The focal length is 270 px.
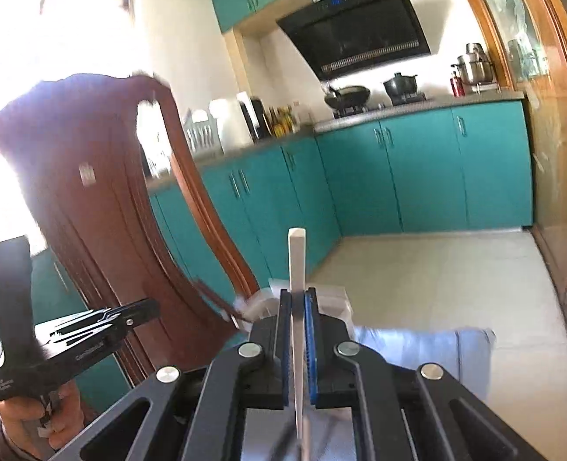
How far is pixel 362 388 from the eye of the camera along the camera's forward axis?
6.0cm

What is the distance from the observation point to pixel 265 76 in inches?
78.27

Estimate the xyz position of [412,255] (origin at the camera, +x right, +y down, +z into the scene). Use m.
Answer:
(0.718, 0.141, 1.382)

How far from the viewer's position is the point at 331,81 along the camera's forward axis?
5.898ft

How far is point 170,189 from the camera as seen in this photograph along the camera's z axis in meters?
0.841

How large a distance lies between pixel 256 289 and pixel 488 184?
53.72 inches

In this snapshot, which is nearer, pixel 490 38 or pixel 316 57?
pixel 490 38

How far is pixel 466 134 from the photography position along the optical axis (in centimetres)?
110.2

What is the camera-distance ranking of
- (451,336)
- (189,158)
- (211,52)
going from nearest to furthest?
1. (451,336)
2. (189,158)
3. (211,52)

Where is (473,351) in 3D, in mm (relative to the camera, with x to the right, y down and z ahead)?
(278, 182, 296)

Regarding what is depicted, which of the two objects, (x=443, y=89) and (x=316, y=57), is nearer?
(x=443, y=89)

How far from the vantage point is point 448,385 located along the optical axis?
55 millimetres

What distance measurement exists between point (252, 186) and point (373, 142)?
765mm

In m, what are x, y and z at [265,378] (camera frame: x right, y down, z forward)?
(-0.006, 0.044, 0.071)

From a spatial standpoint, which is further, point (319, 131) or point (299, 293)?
point (319, 131)

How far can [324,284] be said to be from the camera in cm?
142.2

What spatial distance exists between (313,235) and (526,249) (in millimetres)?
1227

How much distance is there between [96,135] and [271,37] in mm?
2153

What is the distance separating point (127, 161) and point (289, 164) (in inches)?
42.08

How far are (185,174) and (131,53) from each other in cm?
142.4

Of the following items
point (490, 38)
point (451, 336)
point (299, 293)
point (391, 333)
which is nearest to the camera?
point (299, 293)

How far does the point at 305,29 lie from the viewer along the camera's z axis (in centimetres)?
145.5

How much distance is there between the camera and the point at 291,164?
138.5 cm
